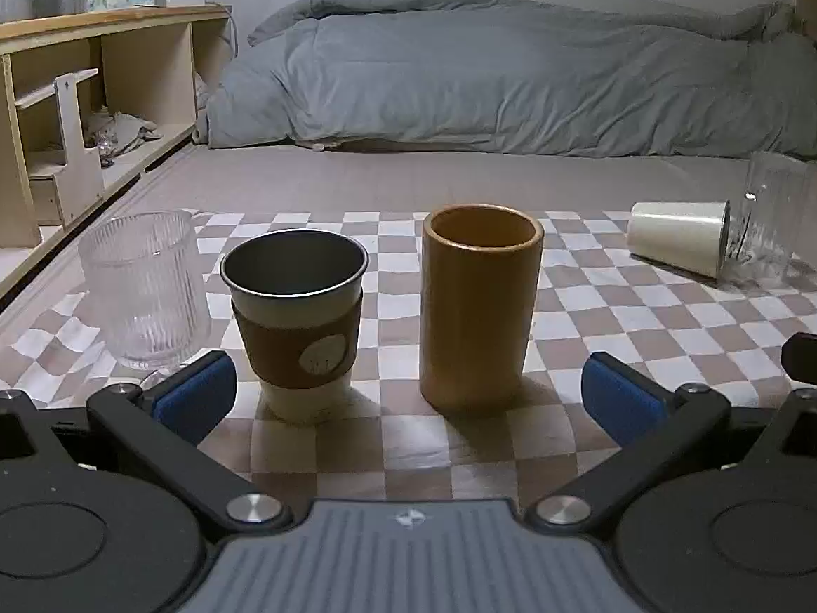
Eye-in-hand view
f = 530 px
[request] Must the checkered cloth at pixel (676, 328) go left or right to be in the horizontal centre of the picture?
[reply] Left.
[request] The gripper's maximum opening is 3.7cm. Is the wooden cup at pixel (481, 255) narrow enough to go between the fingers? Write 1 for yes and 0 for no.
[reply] 0
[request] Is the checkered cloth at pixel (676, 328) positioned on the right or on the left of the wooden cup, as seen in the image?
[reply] Right.
